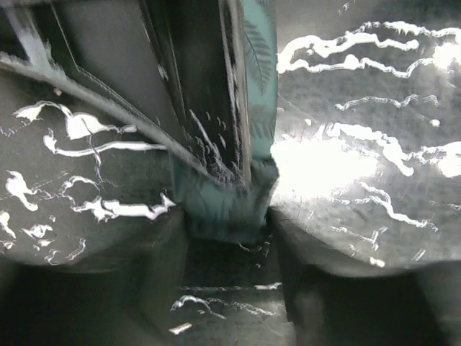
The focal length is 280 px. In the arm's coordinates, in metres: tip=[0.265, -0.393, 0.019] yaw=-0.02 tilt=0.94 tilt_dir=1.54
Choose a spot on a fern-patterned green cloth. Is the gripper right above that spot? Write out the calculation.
Fern-patterned green cloth: pixel (223, 214)
Spot straight below the gripper: (228, 212)
Gap right in the image ≈ -0.003 m
Gap up in the image ≈ 0.000 m
Image right, in the arm's axes = (cos(yaw), sin(yaw)) = (cos(-0.02), sin(-0.02)) = (1.000, -0.020)
Image up, in the arm's axes = (-sin(yaw), cos(yaw)) = (0.020, 1.000)
Move = gap right * image right + gap up * image up = -0.003 * (1.000, -0.020) + 0.000 * (0.020, 1.000) = (-0.003, 0.000) m
Goal = tip + move = (0.265, -0.393) + (-0.003, 0.000) = (0.262, -0.393) m
Distance to move = sqrt((-0.003)^2 + 0.000^2) = 0.003 m
Lined up (within 0.02 m)? 0.003 < 0.02, so yes
